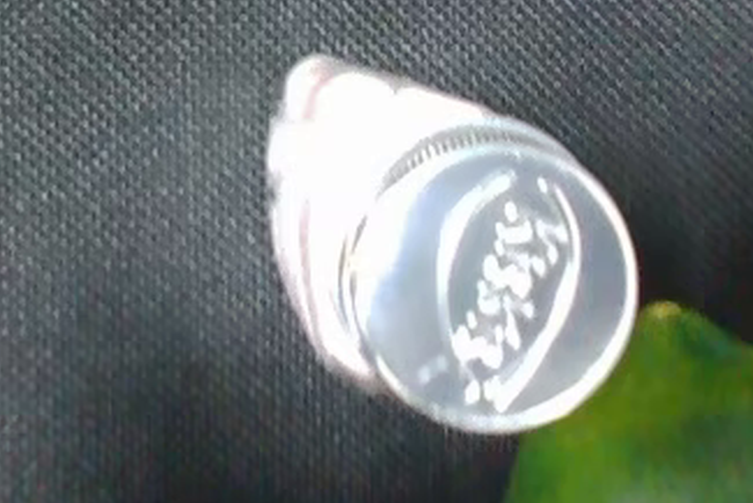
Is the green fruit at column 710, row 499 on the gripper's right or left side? Right
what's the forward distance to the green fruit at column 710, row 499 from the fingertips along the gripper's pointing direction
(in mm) 29 millimetres
